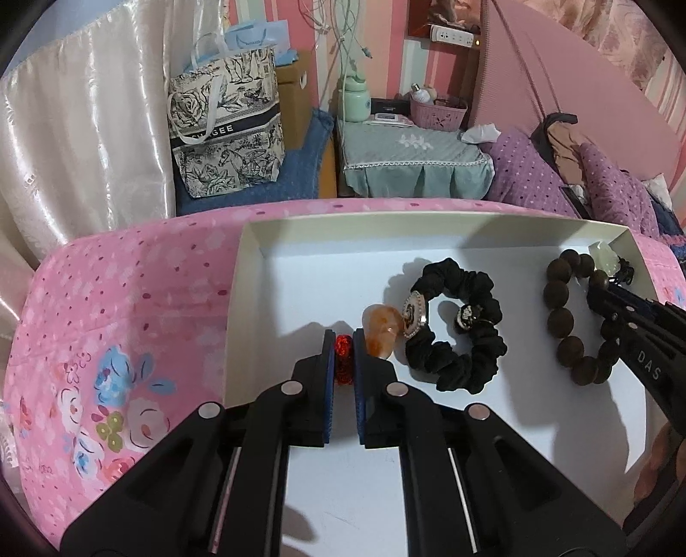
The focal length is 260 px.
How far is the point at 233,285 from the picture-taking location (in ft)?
0.354

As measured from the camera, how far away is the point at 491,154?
675 mm

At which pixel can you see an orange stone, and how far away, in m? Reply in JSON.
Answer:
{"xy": [380, 332], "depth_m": 0.127}

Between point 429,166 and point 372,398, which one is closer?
point 372,398

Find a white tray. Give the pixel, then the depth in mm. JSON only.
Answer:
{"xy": [253, 257], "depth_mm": 133}

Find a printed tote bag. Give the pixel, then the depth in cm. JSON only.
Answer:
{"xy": [227, 129], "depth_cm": 45.5}

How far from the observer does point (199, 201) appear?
575mm

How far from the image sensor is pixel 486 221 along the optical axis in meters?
0.137

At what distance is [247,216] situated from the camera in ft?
0.554

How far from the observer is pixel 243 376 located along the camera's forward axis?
10.6cm

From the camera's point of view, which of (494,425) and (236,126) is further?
(236,126)

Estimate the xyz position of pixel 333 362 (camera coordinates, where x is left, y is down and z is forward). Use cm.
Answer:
(0.3, 3.3, 9.4)

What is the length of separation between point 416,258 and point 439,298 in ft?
0.092

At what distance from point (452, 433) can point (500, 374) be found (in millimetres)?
83

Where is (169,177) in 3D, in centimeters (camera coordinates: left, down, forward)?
(28.9, -16.2, 35.4)

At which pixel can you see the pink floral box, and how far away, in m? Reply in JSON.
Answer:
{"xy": [129, 321], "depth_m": 0.123}

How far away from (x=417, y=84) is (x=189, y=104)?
0.758m

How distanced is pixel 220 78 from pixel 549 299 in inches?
23.07

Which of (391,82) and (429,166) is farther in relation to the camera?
(391,82)

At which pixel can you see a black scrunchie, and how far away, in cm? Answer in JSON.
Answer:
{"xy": [455, 334], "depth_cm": 13.1}

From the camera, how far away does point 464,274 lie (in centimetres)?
13.5

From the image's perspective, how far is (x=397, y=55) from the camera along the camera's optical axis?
647 mm
